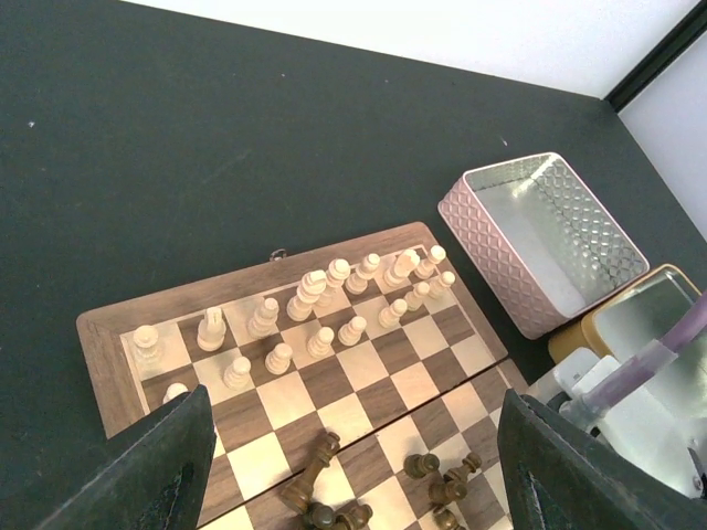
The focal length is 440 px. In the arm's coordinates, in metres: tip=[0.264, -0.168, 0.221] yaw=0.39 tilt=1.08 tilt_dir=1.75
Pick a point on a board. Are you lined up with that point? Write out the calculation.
Board: at (351, 392)
Spot straight below the gripper: (235, 502)
Error right in the image ≈ 0.067 m
Error up in the image ≈ 0.071 m
Image right, in the arm's axes = (cos(yaw), sin(yaw)) = (cos(0.39), sin(0.39)) = (0.925, 0.380)
Image up, in the arm's axes = (-sin(yaw), cos(yaw)) = (-0.380, 0.925)
Move = error right * image right + error up * image up = 0.067 * (0.925, 0.380) + 0.071 * (-0.380, 0.925) = (0.035, 0.091) m
Goal = tip + move = (0.264, -0.168) + (0.035, 0.091) = (0.299, -0.077) m
Length of the move = sqrt(0.035^2 + 0.091^2) = 0.097 m
Lined up (within 0.02 m)? 0.097 >= 0.02, so no
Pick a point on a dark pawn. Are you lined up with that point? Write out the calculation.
Dark pawn: at (418, 466)
Spot straight below the gripper: (235, 502)
Error right in the image ≈ 0.107 m
Error up in the image ≈ 0.024 m
Image right, in the arm's axes = (cos(yaw), sin(yaw)) = (cos(0.39), sin(0.39)) = (0.925, 0.380)
Image up, in the arm's axes = (-sin(yaw), cos(yaw)) = (-0.380, 0.925)
Move = error right * image right + error up * image up = 0.107 * (0.925, 0.380) + 0.024 * (-0.380, 0.925) = (0.090, 0.063) m
Goal = tip + move = (0.264, -0.168) + (0.090, 0.063) = (0.354, -0.105) m
Length of the move = sqrt(0.090^2 + 0.063^2) = 0.110 m
Lined up (within 0.02 m)? 0.110 >= 0.02, so no
